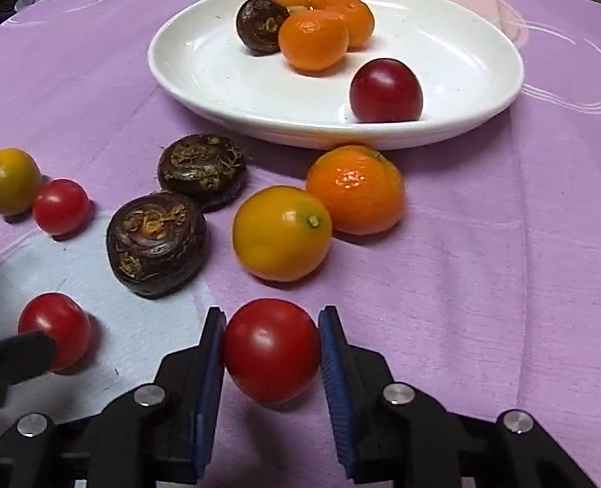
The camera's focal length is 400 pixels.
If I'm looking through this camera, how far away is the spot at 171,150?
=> Approximately 18.5 centimeters.
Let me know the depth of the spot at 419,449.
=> 6.4 centimeters.
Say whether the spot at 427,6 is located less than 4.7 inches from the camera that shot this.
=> No
